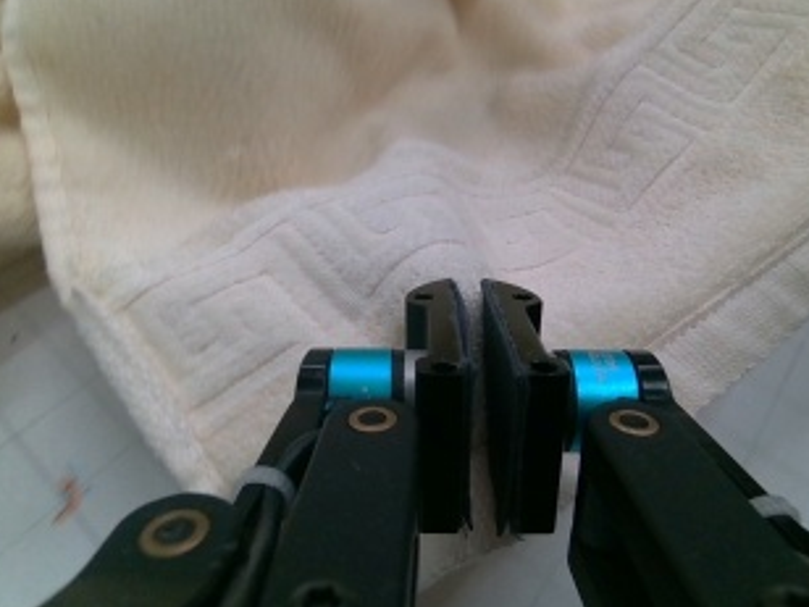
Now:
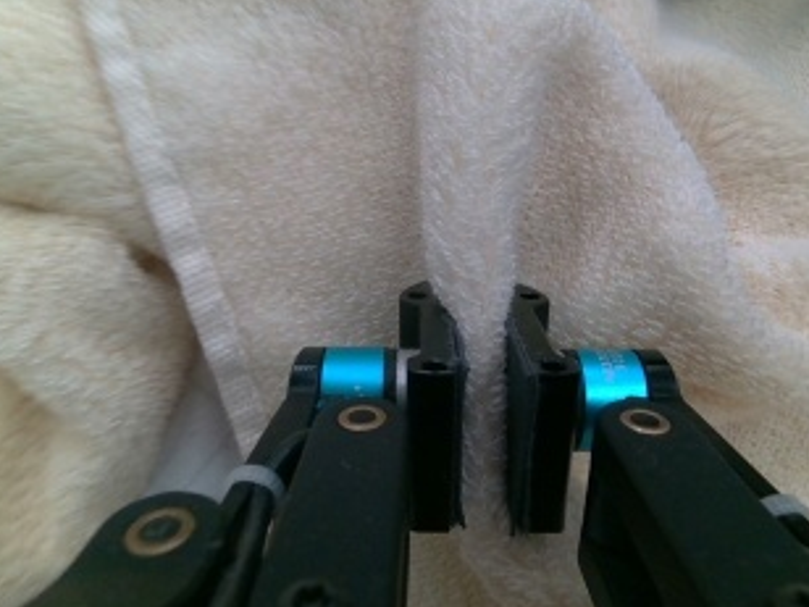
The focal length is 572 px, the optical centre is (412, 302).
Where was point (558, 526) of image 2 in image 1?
on the gripper
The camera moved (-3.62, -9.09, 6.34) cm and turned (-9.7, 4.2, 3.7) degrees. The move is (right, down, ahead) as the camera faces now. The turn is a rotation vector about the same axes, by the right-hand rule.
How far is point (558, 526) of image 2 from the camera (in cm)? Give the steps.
Match in image 1: it moves with the camera, so can't triangulate
Estimated depth ≈ 8.2 cm
